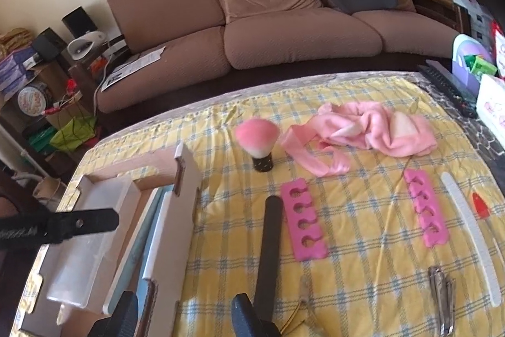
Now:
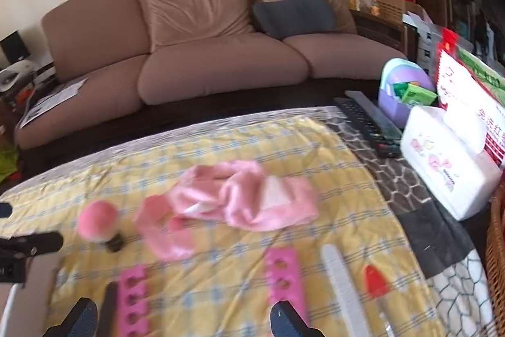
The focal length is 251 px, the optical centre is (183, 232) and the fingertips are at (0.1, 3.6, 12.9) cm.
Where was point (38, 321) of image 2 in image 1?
[187, 237]
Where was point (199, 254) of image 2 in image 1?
[350, 172]
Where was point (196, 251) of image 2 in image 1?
[349, 168]
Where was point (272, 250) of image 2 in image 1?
[408, 171]
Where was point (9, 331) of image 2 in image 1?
[163, 239]
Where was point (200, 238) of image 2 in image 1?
[350, 158]
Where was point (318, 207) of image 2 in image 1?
[436, 139]
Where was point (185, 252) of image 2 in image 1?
[342, 168]
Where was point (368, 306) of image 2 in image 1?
[480, 223]
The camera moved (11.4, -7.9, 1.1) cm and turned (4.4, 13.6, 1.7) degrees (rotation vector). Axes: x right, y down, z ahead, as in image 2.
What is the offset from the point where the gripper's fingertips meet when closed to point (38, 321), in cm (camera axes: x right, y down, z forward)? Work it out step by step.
Same point in image 1: (187, 237)
Lens distortion: too large to triangulate
Estimated depth ≈ 25.0 cm
Right of the camera ≈ -17.4 cm
Down from the camera ≈ 10.6 cm
From the fingertips = (right, down, depth) - fingertips = (-17.4, 10.6, 25.0) - (0.1, 3.6, 12.9) = (-17.5, 7.0, 12.1) cm
Between the fingers? no
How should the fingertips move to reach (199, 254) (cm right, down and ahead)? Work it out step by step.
Same point in image 1: (350, 172)
Lens distortion: too large to triangulate
Estimated depth ≈ 27.4 cm
Right of the camera = (x - centre x) · depth / focal length = (199 - 183) · 27.4 / 251 = 1.7 cm
Down from the camera = (y - centre y) · depth / focal length = (254 - 232) · 27.4 / 251 = 2.4 cm
From the fingertips = (right, down, depth) - fingertips = (1.7, 2.4, 27.4) - (0.1, 3.6, 12.9) = (1.6, -1.2, 14.5) cm
Between the fingers? no
